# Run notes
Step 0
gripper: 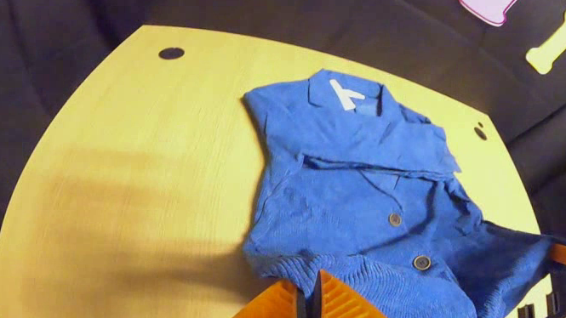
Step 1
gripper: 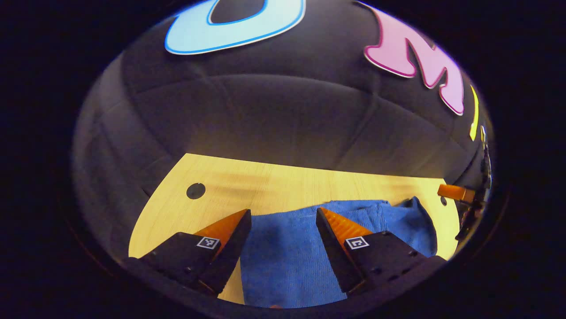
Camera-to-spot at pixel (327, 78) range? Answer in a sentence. The spot at pixel (327, 78) lies at roughly 189mm from the camera.
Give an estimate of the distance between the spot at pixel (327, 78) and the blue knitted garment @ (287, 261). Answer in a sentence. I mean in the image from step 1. Going straight from the spot at pixel (327, 78) to the blue knitted garment @ (287, 261) covers 396mm.
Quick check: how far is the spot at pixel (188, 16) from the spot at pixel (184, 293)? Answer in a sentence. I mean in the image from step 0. The Euclidean distance from the spot at pixel (188, 16) to the spot at pixel (184, 293) measures 631mm.
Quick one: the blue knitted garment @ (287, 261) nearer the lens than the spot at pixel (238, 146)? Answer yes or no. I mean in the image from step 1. yes
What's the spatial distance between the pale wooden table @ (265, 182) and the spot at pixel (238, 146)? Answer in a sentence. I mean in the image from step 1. Taking depth into account, the pale wooden table @ (265, 182) and the spot at pixel (238, 146) are 137mm apart.
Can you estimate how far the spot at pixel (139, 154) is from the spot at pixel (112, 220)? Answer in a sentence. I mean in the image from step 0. Going straight from the spot at pixel (112, 220) to the spot at pixel (139, 154) covers 120mm.
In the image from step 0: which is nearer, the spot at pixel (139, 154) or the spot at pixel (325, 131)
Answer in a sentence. Of the spot at pixel (139, 154) and the spot at pixel (325, 131), the lower depth value goes to the spot at pixel (139, 154).
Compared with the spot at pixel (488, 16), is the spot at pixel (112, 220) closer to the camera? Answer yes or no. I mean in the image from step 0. yes
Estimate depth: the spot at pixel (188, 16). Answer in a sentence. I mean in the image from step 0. Along the camera's viewing axis, the spot at pixel (188, 16) is 535mm out.
